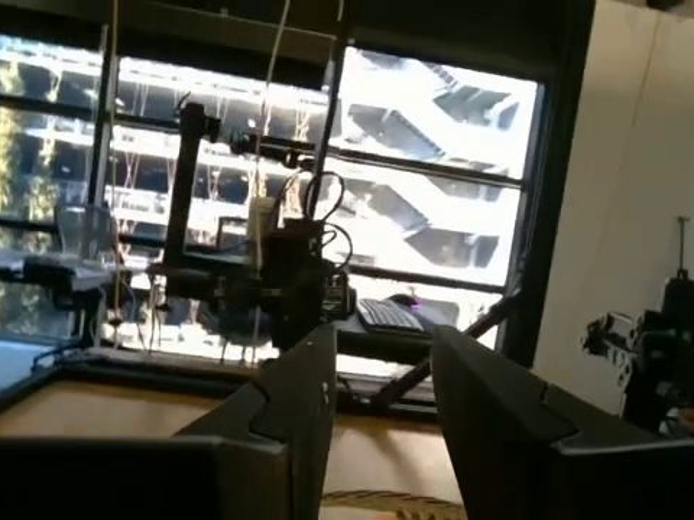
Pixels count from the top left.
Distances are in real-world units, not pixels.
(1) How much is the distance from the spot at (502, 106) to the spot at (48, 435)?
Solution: 122.7 in
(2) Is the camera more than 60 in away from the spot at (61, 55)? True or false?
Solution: True
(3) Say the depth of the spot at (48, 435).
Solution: 21.5 in
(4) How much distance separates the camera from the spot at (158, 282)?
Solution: 41.5 in
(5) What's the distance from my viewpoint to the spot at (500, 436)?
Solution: 3.0 in
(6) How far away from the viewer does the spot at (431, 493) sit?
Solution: 21.3 in
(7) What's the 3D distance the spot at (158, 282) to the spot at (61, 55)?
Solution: 112.9 in
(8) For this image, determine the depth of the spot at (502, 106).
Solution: 120.7 in
